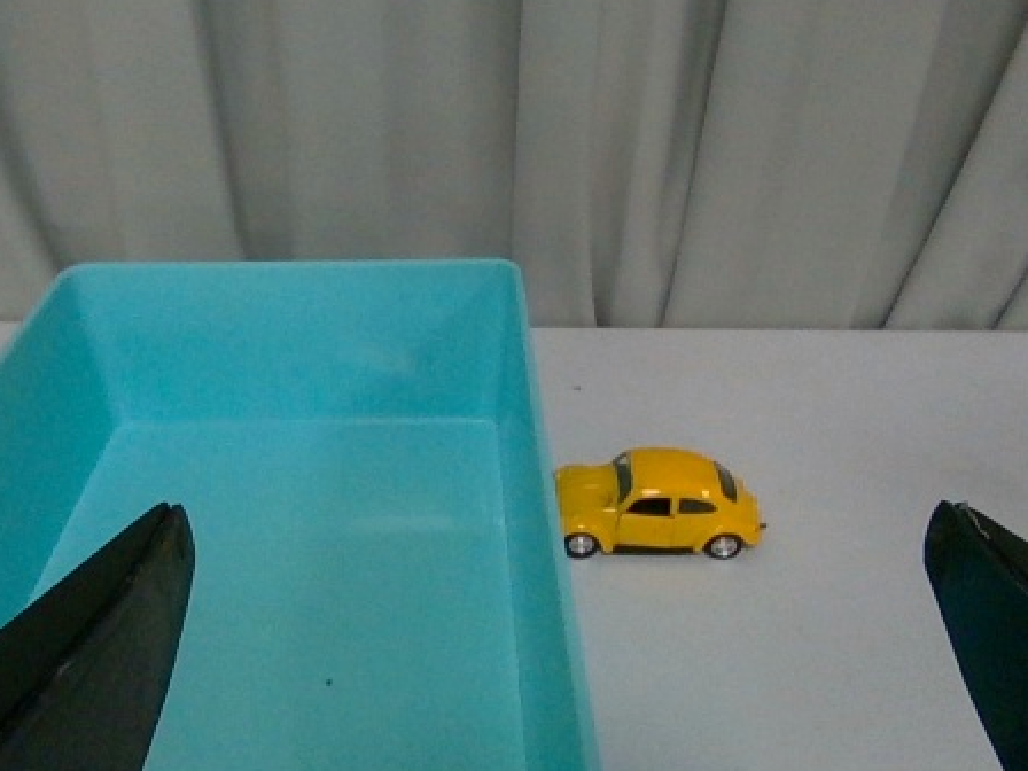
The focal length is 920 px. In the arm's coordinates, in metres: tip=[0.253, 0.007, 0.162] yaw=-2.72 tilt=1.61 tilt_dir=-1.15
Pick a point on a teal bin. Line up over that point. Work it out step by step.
Teal bin: at (522, 356)
Spot straight below the gripper: below the image
Offset right in the image ~ 0.021 m
Offset up in the image ~ 0.281 m
Image right, in the arm's axes = (cos(yaw), sin(yaw)) = (cos(-2.72), sin(-2.72)) = (-0.912, -0.409)
Image up, in the arm's axes = (-sin(yaw), cos(yaw)) = (0.409, -0.912)
Move = offset right * image right + offset up * image up = 0.021 * (-0.912, -0.409) + 0.281 * (0.409, -0.912) = (0.096, -0.265) m
New position = tip + move = (0.253, 0.007) + (0.096, -0.265) = (0.349, -0.258) m
Length of the move = sqrt(0.096**2 + (-0.265)**2) = 0.282 m
Lined up to begin with (within 0.02 m)? 0.282 >= 0.02, so no
